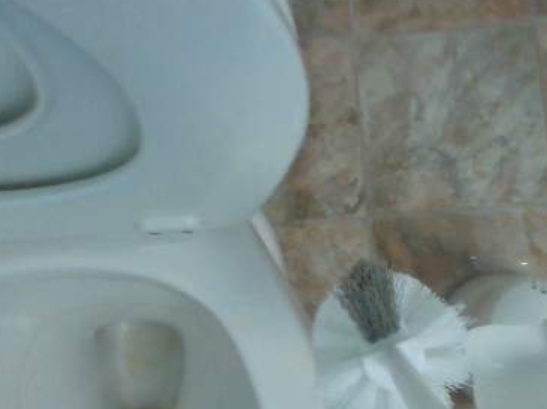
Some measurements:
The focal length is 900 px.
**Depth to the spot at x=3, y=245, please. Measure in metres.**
About 0.595 m.

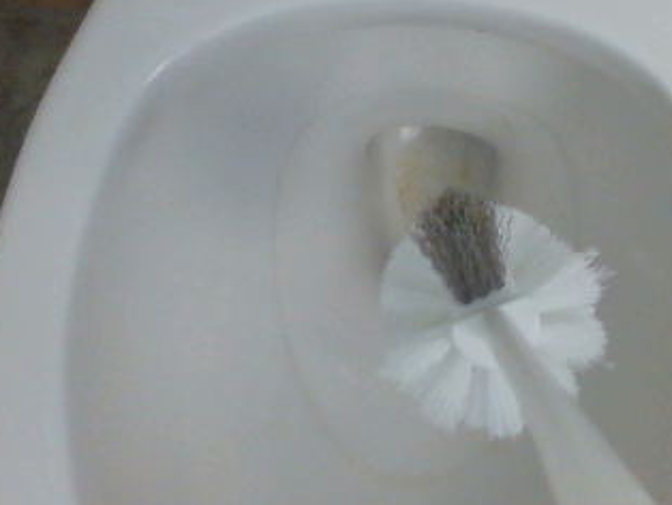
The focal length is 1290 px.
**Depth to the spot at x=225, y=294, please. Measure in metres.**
About 0.673 m.

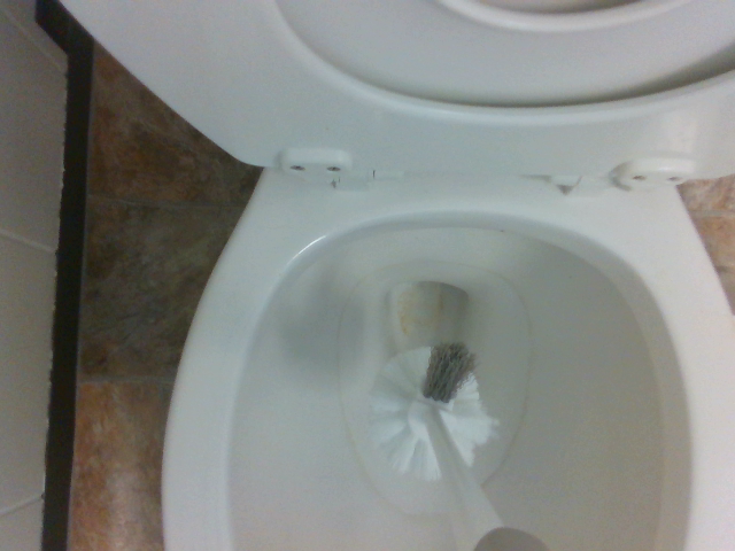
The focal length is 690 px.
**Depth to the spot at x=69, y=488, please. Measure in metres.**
About 0.762 m.

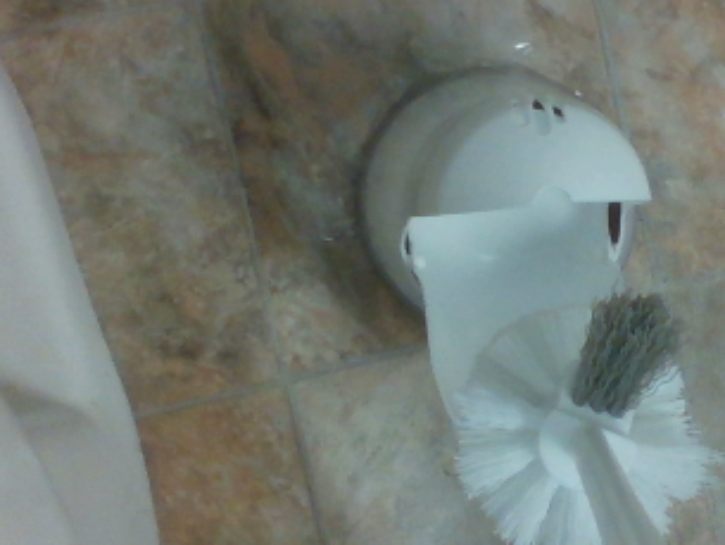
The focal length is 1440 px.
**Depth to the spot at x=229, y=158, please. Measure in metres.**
About 0.731 m.

